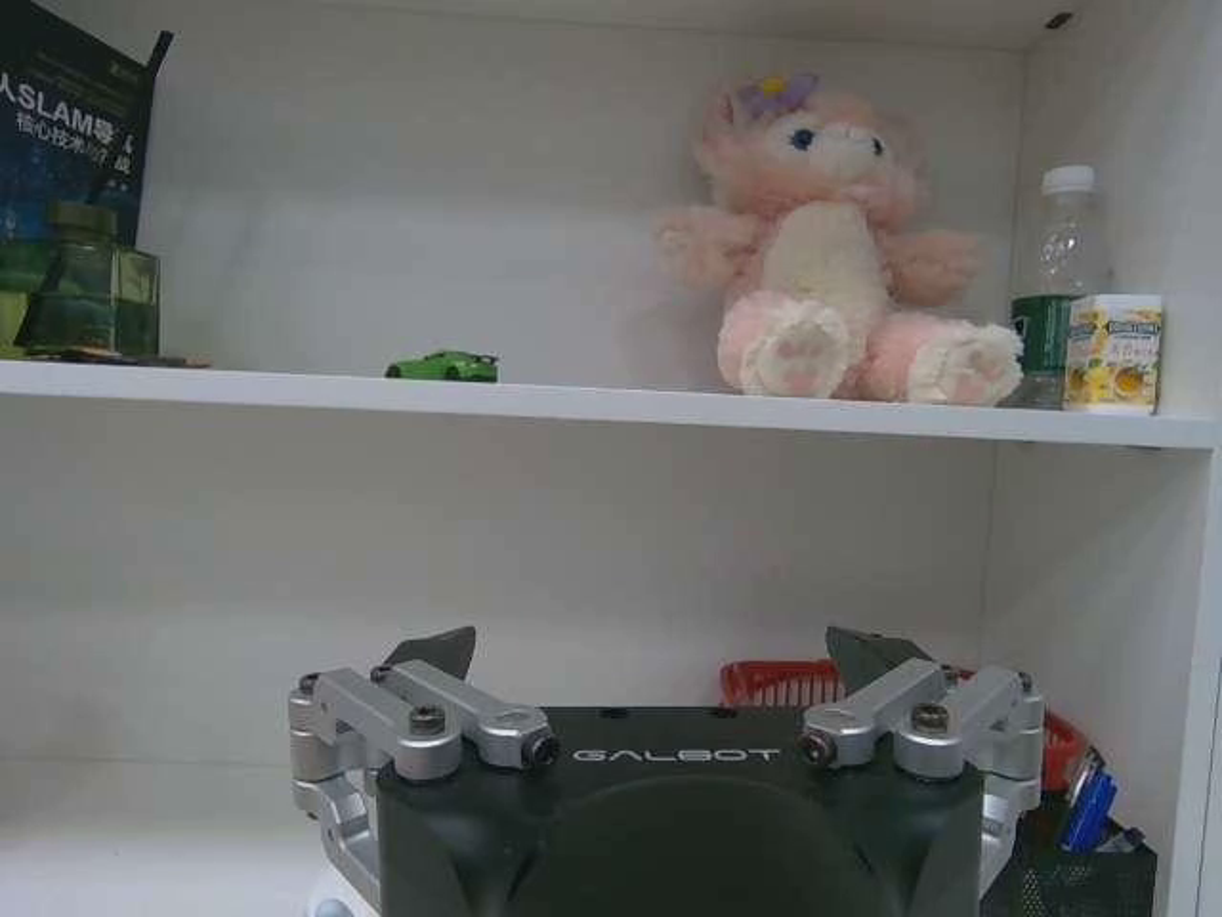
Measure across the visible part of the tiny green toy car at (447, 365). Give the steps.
True size ≈ 7.4 cm
Opposite edges: (392, 363), (497, 367)
Size in pixels = √((497 − 392)² + (367 − 363)²) = 105 px
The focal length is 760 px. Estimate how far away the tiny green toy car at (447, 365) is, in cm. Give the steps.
Distance = focal length × true size / size in pixels = 760 × 7.4 / 105 = 53.6 cm
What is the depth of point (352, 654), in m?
0.68
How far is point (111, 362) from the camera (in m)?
0.47
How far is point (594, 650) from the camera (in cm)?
68.5
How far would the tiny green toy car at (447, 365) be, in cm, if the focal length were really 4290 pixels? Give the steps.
Distance = focal length × true size / size in pixels = 4290 × 7.4 / 105 = 302.3 cm
